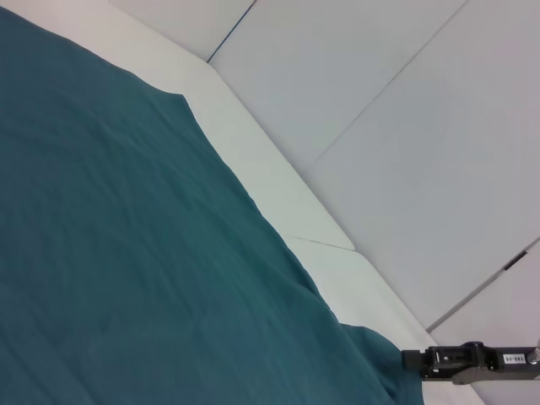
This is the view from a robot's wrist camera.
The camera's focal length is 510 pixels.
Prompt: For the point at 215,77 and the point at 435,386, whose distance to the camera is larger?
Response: The point at 215,77.

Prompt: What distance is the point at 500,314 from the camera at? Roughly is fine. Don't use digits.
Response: Seven hundred eighty-nine millimetres.

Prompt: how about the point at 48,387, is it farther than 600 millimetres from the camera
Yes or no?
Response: No.

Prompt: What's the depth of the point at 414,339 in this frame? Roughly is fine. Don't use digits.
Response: Seven hundred seventy millimetres.

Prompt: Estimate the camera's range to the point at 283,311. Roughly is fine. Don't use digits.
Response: Five hundred twenty-two millimetres.

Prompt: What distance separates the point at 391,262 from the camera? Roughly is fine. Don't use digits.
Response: Eight hundred ninety-four millimetres.

